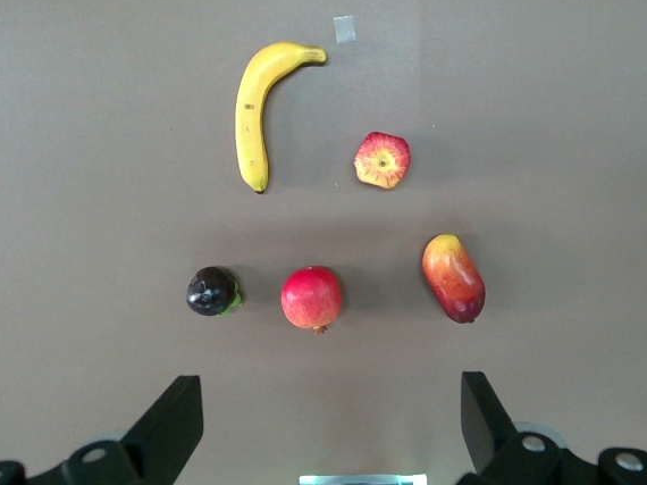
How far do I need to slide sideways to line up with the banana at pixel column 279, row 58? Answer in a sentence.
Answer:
Lining my fingers up with the banana at pixel column 279, row 58 takes a sideways move of 0.086 m to the left.
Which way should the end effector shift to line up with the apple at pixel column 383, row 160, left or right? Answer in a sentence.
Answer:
To center on the apple at pixel column 383, row 160, the arm must translate right.
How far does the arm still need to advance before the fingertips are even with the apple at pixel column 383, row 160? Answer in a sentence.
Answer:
Moving straight along its axis, the tool tip reaches the level of the apple at pixel column 383, row 160 after 0.351 m.
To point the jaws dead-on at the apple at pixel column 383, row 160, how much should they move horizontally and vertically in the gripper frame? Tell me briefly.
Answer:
Move 0.034 m to the right and 0.097 m up.
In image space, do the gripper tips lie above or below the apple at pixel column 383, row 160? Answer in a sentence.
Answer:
In the picture, the gripper tips are below the apple at pixel column 383, row 160.
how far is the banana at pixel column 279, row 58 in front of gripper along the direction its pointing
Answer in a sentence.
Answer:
The axial distance from the jaws to the banana at pixel column 279, row 58 is 0.368 m.
